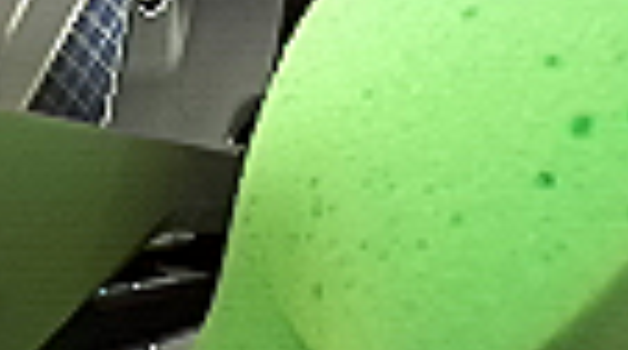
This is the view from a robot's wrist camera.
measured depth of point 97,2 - 108.8 cm.
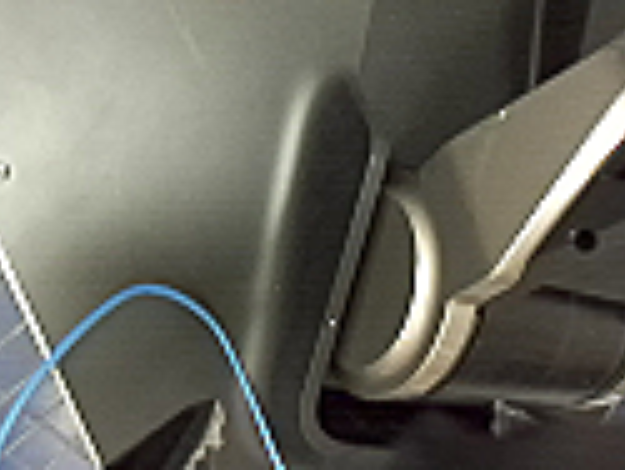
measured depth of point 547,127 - 19.5 cm.
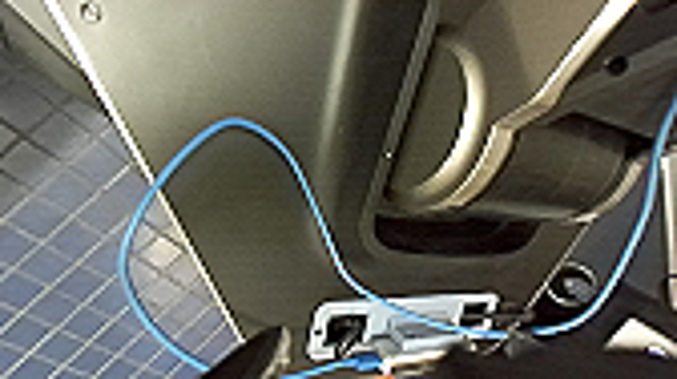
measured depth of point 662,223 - 127.9 cm.
